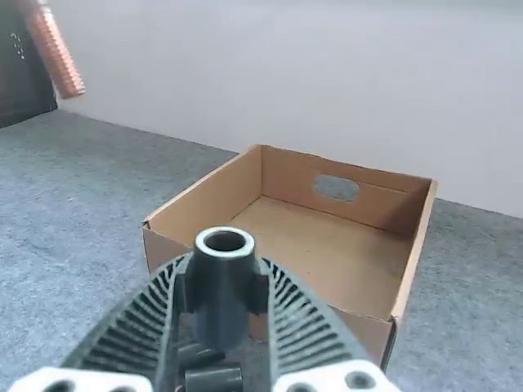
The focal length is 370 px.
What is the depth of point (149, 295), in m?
0.104
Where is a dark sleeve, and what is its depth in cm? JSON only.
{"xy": [223, 282], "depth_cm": 11.3}
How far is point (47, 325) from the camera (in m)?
0.280
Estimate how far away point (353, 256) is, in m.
0.349
